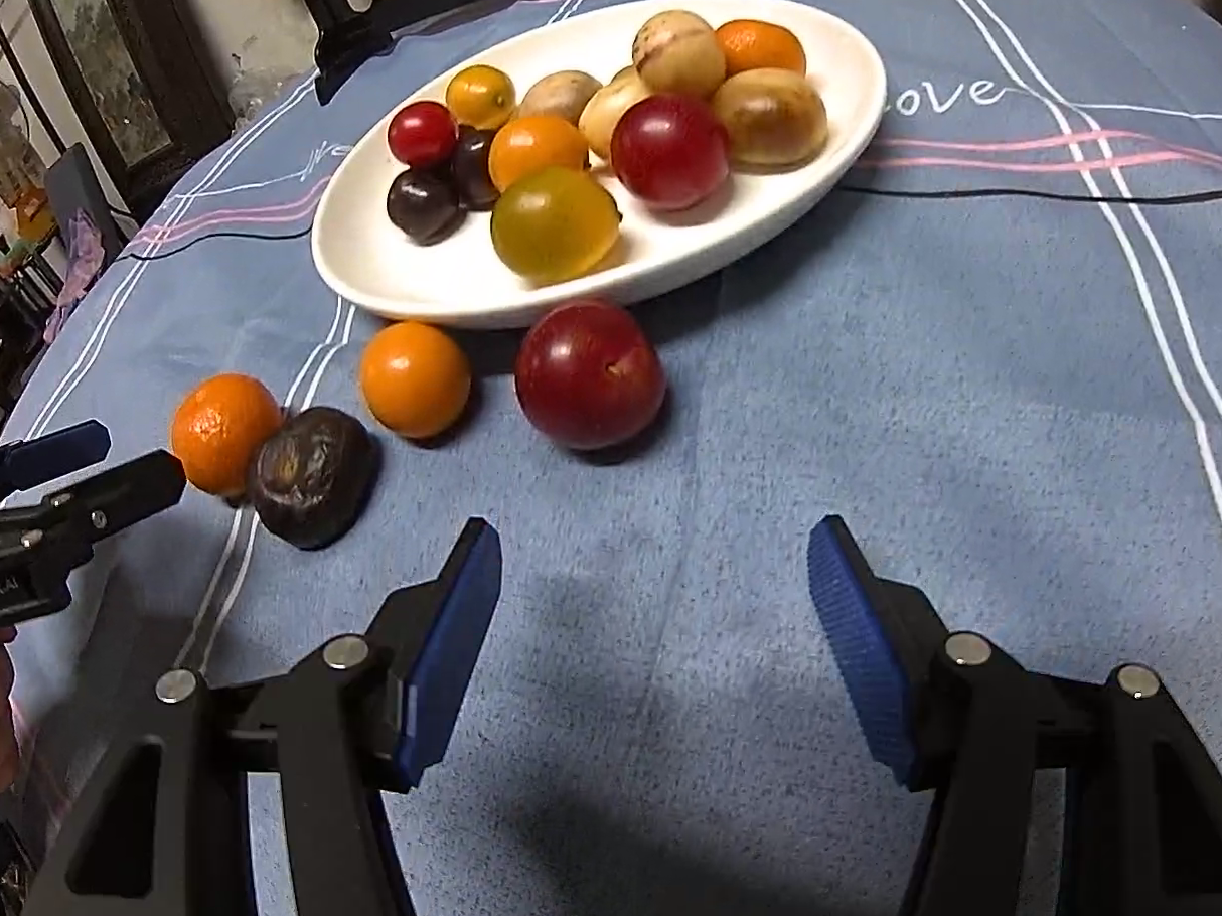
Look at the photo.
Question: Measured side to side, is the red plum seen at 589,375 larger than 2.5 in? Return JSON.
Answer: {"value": false}

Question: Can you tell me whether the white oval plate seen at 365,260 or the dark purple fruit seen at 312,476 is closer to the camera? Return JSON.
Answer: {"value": "dark purple fruit"}

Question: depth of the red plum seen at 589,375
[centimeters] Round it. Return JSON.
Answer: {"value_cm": 15}

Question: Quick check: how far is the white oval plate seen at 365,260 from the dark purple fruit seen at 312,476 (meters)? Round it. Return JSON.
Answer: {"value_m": 0.11}

